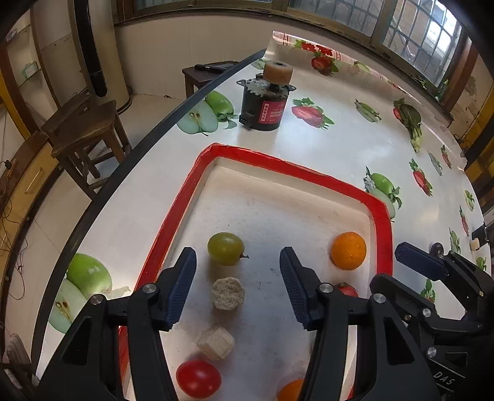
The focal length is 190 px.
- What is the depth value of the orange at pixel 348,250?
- 5.5 inches.
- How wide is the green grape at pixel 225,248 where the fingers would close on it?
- 1.1 inches.
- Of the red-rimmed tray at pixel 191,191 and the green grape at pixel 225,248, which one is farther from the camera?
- The red-rimmed tray.
